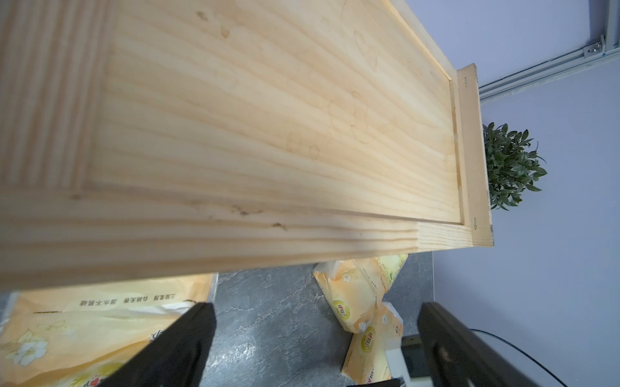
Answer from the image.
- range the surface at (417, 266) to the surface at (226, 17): 0.63 m.
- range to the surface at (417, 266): 0.58 m.
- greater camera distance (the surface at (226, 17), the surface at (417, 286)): The surface at (417, 286).
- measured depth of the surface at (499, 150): 0.50 m.
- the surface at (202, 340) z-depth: 0.09 m.
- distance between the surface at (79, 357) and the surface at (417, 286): 0.62 m.
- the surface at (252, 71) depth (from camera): 0.09 m.
